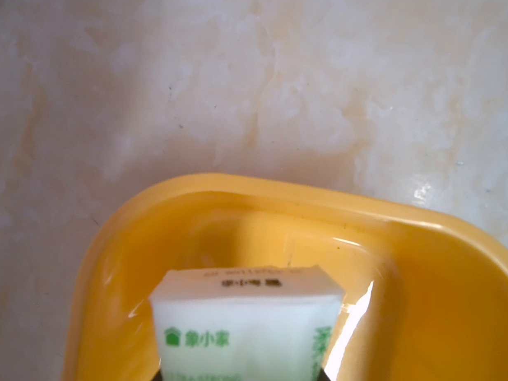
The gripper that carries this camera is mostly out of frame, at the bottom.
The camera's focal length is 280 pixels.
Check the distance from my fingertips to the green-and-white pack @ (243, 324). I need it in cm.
4.3 cm
